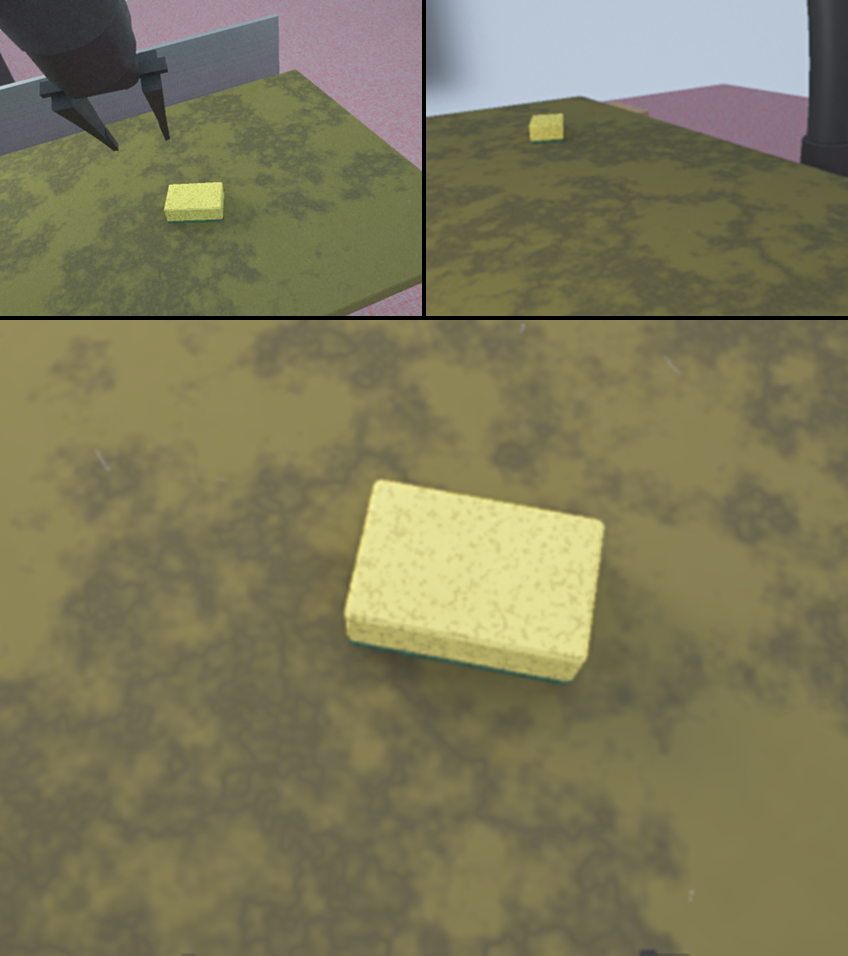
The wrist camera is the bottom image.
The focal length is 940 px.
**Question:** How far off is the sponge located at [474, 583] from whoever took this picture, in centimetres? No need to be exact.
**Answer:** 40cm

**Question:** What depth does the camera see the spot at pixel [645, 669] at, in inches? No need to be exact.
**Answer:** 17in

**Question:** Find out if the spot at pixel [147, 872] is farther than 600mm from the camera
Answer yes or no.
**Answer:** no

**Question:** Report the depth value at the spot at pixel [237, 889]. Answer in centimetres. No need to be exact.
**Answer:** 39cm

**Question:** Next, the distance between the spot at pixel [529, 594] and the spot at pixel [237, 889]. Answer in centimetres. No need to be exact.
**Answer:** 17cm

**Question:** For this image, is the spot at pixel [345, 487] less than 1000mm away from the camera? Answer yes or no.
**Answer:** yes

